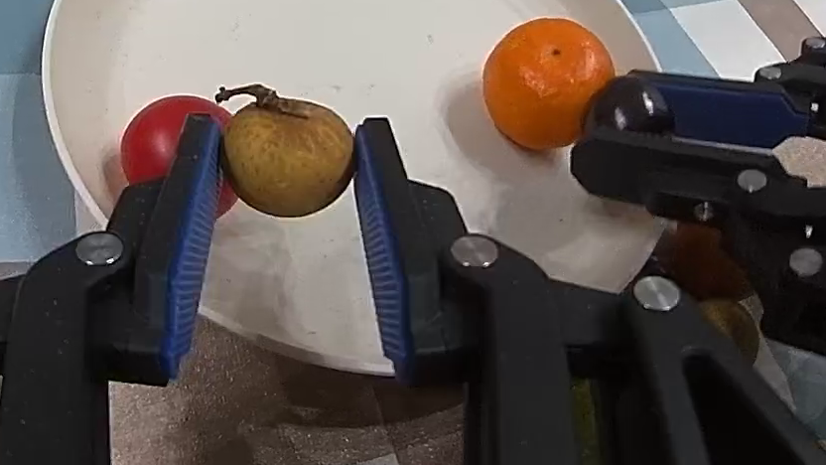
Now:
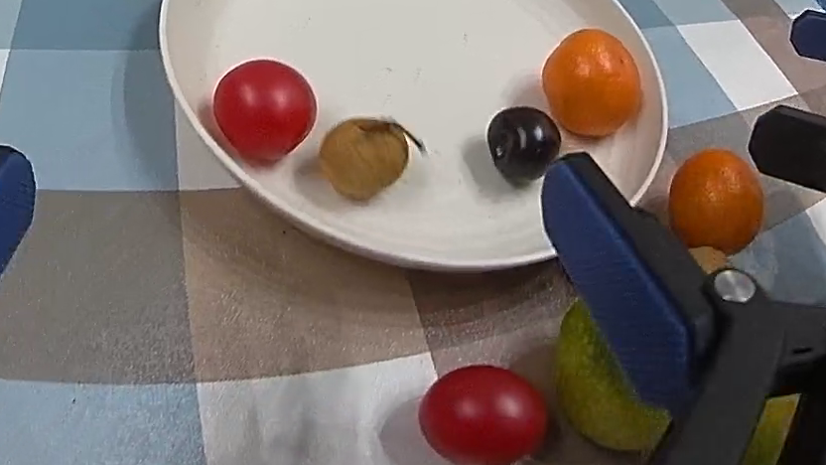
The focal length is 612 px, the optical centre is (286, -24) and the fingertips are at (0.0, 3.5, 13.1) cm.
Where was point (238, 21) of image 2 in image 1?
[150, 29]
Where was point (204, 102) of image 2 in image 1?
[99, 146]
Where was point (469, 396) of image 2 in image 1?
out of view
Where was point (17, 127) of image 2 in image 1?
out of view
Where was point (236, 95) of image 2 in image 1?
[144, 143]
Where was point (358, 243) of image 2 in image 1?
[301, 342]
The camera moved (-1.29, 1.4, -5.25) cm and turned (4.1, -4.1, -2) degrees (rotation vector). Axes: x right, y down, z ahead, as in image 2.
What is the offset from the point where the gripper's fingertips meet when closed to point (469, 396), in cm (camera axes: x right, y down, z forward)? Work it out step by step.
Same point in image 1: out of view, so can't triangulate
Estimated depth: about 12.8 cm
Right of the camera: about 4.8 cm
Down from the camera: about 11.1 cm
From the fingertips = (right, down, depth) - fingertips = (4.8, 11.1, 12.8) - (0.0, 3.5, 13.1) = (4.8, 7.6, -0.3) cm
If I closed now, would that point be between the fingertips? no
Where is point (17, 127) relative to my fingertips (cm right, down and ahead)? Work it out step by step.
Same point in image 1: out of view, so can't triangulate
Estimated depth: about 21.4 cm
Right of the camera: about -10.4 cm
Down from the camera: about 5.8 cm
From the fingertips = (right, down, depth) - fingertips = (-10.4, 5.8, 21.4) - (0.0, 3.5, 13.1) = (-10.4, 2.3, 8.3) cm
If I closed now, would that point be between the fingertips? no
